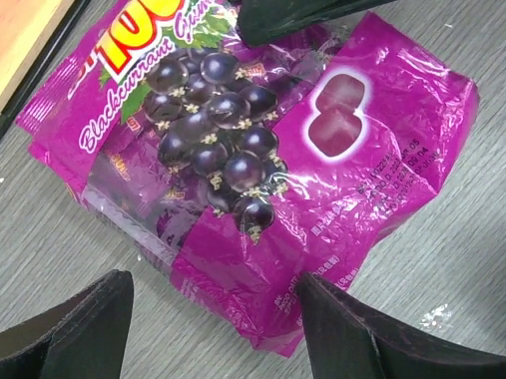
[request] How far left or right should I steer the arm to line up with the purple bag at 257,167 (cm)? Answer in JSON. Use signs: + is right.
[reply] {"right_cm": 1.6}
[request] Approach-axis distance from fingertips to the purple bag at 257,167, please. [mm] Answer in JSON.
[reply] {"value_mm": 29}
